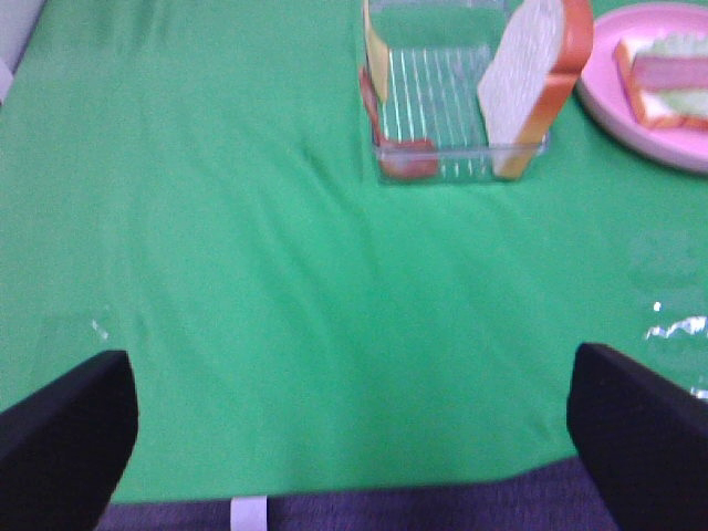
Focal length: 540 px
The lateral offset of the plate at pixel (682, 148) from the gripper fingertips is 10.2 inches to the right.
